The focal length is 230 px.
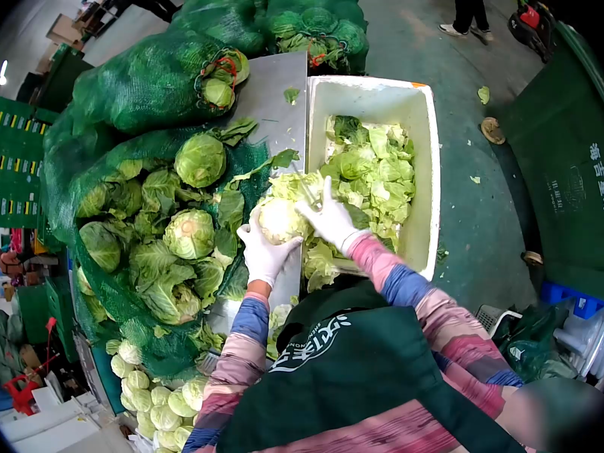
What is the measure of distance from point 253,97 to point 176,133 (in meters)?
0.264

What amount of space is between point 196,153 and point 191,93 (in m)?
0.166

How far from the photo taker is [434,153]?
0.606 meters

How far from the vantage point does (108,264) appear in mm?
419

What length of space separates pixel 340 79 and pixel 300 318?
2.467 ft

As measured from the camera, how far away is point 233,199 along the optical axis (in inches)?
22.52

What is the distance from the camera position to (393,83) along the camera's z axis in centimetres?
65.0

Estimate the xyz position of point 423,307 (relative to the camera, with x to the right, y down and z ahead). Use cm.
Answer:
(18.9, 12.3, 30.5)

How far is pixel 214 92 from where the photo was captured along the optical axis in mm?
524

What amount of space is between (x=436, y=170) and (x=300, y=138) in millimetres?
422

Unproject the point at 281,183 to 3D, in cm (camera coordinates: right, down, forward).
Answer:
(-4.9, -10.3, 54.3)

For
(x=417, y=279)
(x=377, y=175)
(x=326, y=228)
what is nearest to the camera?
(x=417, y=279)

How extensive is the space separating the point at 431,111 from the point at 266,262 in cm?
69.1

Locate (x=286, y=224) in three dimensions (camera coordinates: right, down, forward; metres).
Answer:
(-0.032, -0.004, 0.476)

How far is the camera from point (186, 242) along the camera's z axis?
0.526 meters

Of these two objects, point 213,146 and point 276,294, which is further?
point 276,294

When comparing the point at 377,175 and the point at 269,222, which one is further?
the point at 377,175

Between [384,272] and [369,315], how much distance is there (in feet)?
0.360

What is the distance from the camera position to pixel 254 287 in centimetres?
41.9

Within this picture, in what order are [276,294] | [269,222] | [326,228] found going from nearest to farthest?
[326,228] < [269,222] < [276,294]

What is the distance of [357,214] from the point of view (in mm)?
773

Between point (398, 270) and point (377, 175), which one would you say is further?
point (377, 175)

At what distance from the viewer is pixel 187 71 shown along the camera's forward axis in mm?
449
